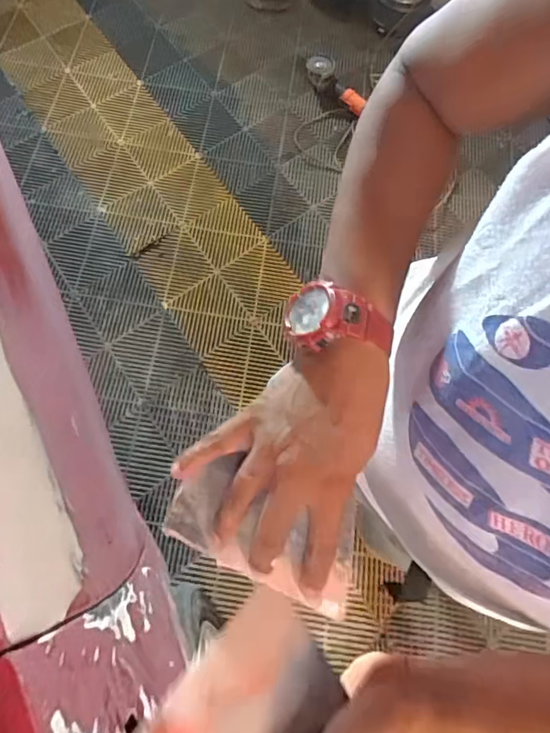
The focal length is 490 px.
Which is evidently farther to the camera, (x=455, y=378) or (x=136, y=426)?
(x=136, y=426)

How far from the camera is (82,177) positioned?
60.45 inches

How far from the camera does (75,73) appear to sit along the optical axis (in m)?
1.596

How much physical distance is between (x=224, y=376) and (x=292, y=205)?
60.3 centimetres

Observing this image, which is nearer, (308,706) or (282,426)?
(282,426)

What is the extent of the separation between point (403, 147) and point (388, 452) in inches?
9.61

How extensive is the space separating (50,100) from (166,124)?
43.1cm

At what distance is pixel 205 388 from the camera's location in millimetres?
1451

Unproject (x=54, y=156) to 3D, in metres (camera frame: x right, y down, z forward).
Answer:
(-0.757, -0.717, 1.526)

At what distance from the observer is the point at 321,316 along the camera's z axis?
33.8 cm

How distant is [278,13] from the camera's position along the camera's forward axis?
1.598 m

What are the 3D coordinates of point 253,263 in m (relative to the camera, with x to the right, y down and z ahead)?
(-0.072, -0.340, 1.524)

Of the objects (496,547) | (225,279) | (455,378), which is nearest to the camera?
(455,378)

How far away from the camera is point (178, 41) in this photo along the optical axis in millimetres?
1606

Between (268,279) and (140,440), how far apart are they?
1.954ft

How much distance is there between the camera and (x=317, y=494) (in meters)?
0.338

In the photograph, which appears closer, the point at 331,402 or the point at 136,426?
the point at 331,402

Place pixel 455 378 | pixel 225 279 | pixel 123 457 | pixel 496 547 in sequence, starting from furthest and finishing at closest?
pixel 225 279 > pixel 123 457 > pixel 496 547 > pixel 455 378

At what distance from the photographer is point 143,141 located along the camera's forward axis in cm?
156.0

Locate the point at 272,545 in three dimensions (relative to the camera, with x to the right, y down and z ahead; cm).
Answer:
(-0.3, 10.8, 35.3)

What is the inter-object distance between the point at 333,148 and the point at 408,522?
1.443m

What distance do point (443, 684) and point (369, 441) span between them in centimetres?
15.1

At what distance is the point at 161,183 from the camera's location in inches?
60.77
